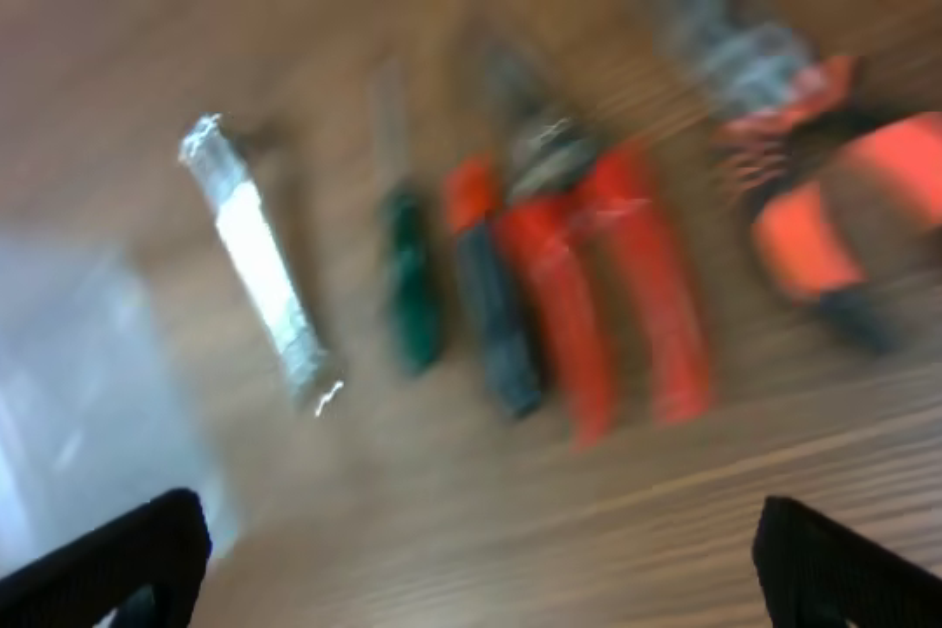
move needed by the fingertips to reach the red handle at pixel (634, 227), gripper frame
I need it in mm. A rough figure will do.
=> 55mm to the right, 14mm up and 128mm forward from the fingertips.
